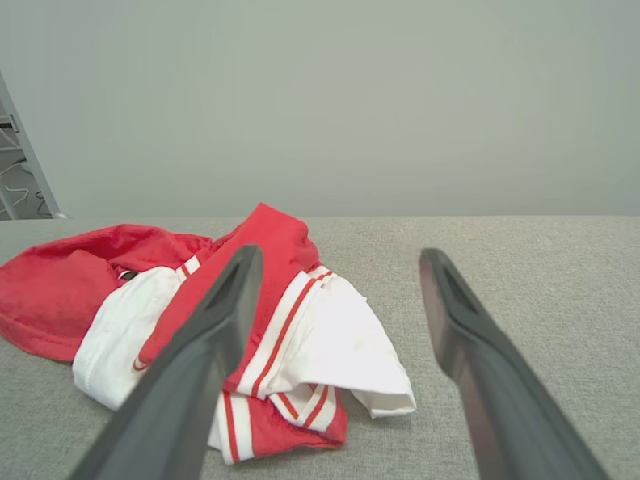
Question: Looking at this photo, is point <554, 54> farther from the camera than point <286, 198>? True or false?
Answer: False

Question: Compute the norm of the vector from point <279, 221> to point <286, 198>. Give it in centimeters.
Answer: 40.5 cm

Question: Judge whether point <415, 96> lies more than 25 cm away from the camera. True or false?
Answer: True

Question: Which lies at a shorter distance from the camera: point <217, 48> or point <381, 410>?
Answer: Point <381, 410>

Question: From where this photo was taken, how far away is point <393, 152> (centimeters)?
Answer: 62.4 cm

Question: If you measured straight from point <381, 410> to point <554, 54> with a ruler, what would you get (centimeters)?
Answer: 52.4 cm

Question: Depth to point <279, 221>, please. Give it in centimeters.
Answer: 31.0 cm

